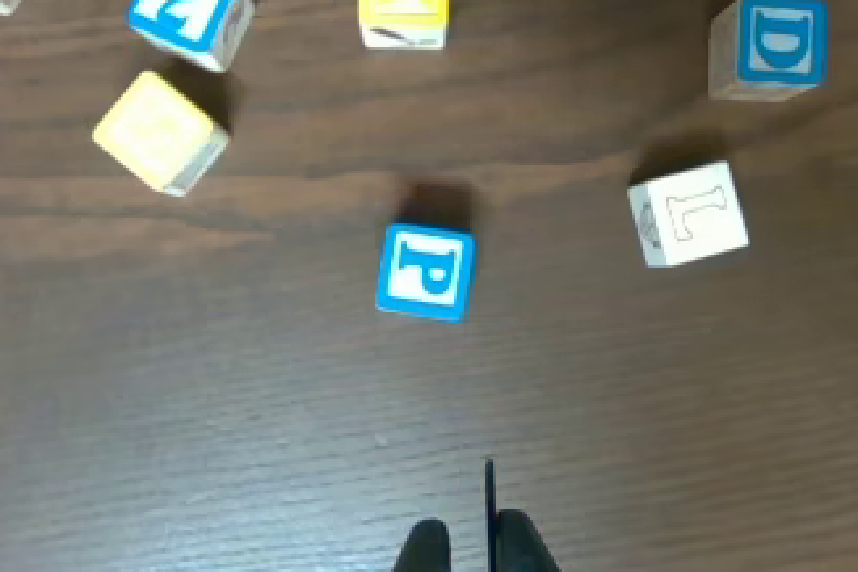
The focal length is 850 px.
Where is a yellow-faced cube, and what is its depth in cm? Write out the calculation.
Pixel: (158, 135)
Opposite edges: (133, 172), (188, 103)
Size in the image = sqrt((188 - 133)^2 + (172 - 103)^2) = 88 px
True size ≈ 3.0 cm
Distance from the camera = focal length * true size / size in the image = 850 * 3.0 / 88 = 29.0 cm
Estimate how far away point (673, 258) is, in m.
0.29
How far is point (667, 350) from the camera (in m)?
0.33
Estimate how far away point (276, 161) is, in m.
0.32
